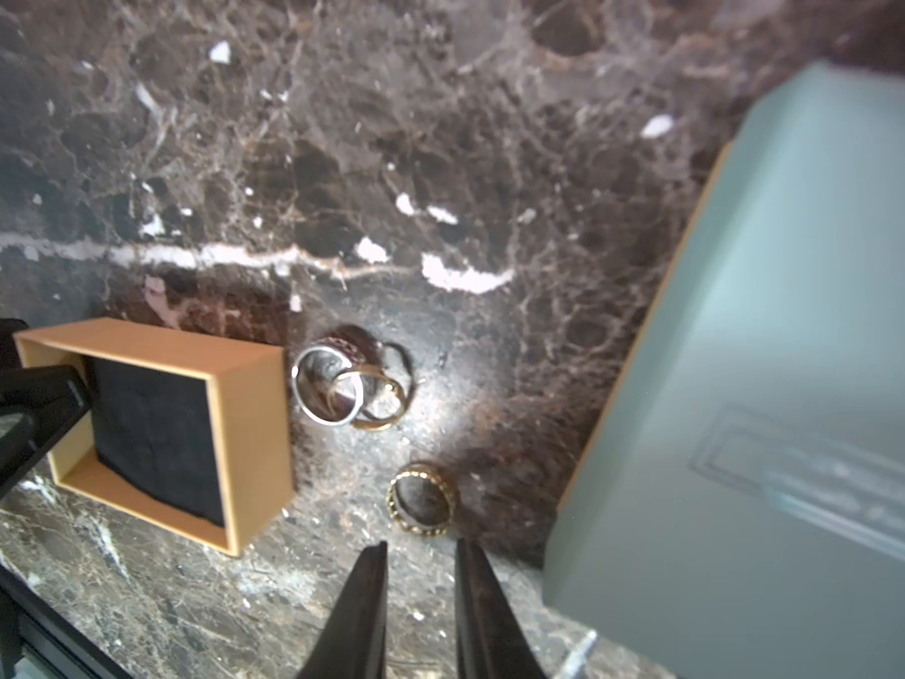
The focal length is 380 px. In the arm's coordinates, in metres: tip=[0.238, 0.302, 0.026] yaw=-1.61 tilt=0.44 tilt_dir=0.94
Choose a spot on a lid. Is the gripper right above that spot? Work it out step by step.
Lid: at (818, 352)
Spot straight below the gripper: (434, 531)
Error right in the picture ≈ 0.058 m
Error up in the picture ≈ 0.060 m
Picture right, in the arm's axes = (cos(yaw), sin(yaw)) = (cos(-1.61), sin(-1.61)) = (-0.039, -0.999)
Picture up, in the arm's axes = (-sin(yaw), cos(yaw)) = (0.999, -0.039)
Move = error right * picture right + error up * picture up = 0.058 * (-0.039, -0.999) + 0.060 * (0.999, -0.039) = (0.058, -0.060) m
Goal = tip + move = (0.238, 0.302) + (0.058, -0.060) = (0.296, 0.242) m
Length of the move = sqrt(0.058^2 + (-0.060)^2) = 0.083 m
Lined up (within 0.02 m)? 0.083 >= 0.02, so no
